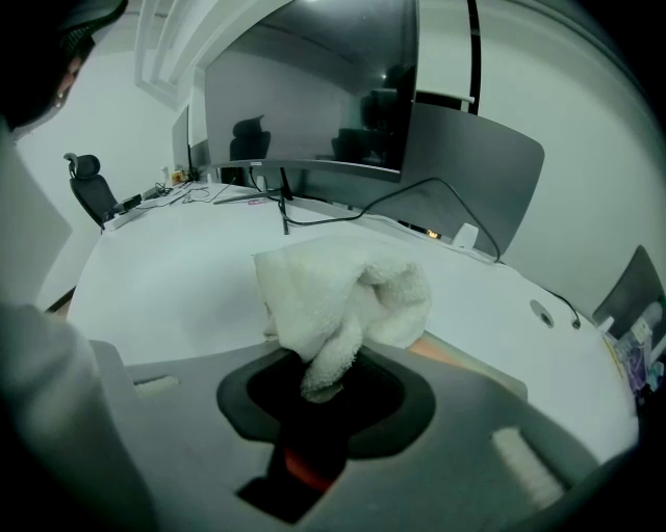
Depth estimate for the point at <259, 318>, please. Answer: 0.130 m
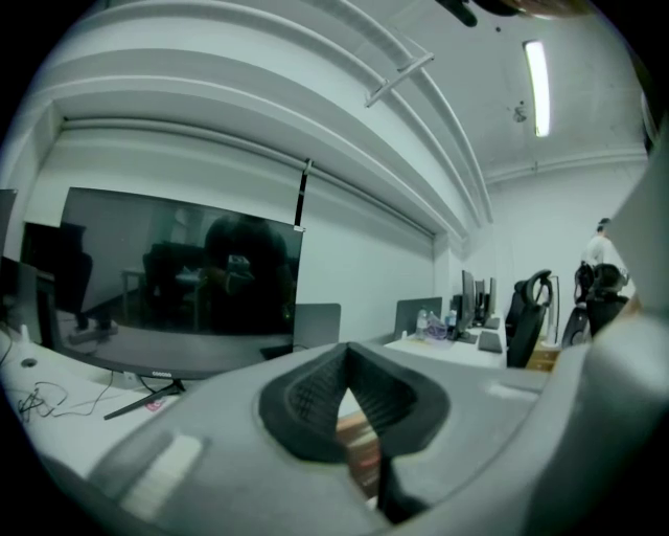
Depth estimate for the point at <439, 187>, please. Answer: 1.153 m
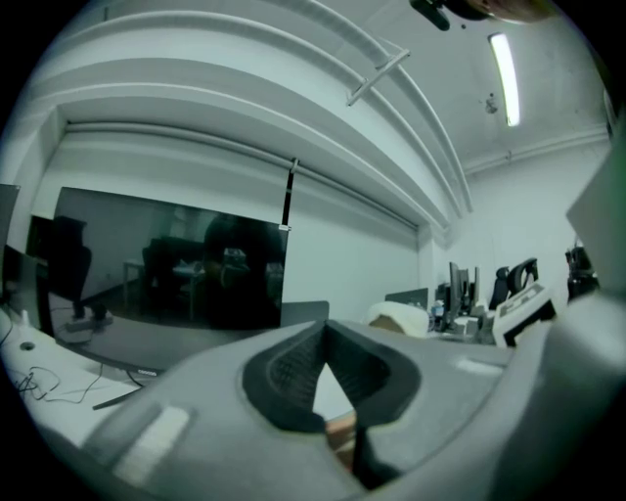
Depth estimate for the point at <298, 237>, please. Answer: 0.730 m
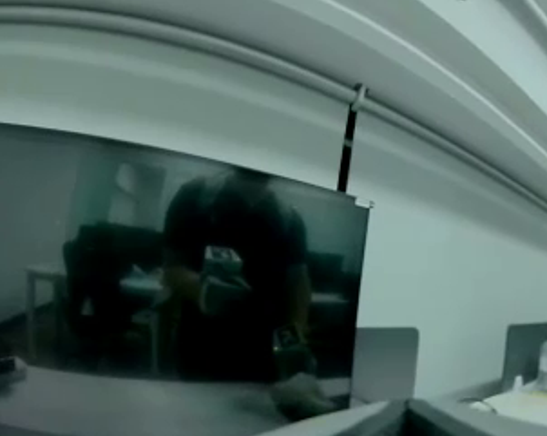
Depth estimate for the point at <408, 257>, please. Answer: 0.757 m
